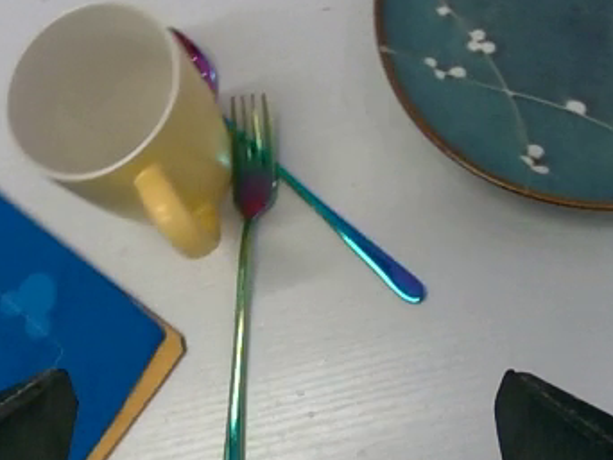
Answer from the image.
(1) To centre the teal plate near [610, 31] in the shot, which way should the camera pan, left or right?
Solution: right
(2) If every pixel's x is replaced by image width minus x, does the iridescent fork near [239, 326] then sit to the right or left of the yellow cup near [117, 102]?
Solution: left
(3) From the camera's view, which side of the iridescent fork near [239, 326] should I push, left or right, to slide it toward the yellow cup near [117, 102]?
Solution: right
